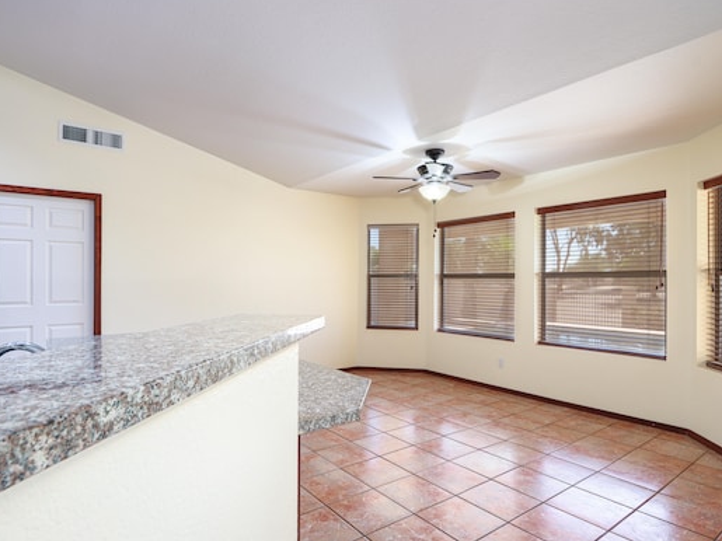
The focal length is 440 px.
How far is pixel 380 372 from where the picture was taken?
6087 millimetres

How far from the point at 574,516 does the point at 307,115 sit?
10.4 feet

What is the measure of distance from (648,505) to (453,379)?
3091mm

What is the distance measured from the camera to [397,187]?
17.9 feet

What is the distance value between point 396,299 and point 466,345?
3.78 feet

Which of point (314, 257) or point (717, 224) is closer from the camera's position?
point (717, 224)

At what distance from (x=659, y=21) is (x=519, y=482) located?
271 cm

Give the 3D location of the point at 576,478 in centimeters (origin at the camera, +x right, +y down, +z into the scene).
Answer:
(144, 140, 300)

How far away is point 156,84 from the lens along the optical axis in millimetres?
3140

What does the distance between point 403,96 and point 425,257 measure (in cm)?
324

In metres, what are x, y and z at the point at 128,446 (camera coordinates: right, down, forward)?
(-0.31, 0.23, 0.56)

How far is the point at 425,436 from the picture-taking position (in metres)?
3.74

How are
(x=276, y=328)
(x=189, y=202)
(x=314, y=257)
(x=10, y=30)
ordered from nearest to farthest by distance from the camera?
1. (x=276, y=328)
2. (x=10, y=30)
3. (x=189, y=202)
4. (x=314, y=257)

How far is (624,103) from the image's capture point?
3022 mm

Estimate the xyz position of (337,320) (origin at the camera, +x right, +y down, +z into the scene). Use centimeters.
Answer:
(-33, 67, 592)

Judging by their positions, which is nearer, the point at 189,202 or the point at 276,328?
the point at 276,328

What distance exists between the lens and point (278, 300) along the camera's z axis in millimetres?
5185

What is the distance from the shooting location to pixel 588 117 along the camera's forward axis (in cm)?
326

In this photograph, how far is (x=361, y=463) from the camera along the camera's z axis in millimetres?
3193

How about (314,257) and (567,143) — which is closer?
(567,143)

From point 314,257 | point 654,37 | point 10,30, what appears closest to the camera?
point 654,37

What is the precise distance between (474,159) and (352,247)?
7.61ft

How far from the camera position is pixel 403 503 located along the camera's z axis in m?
2.62
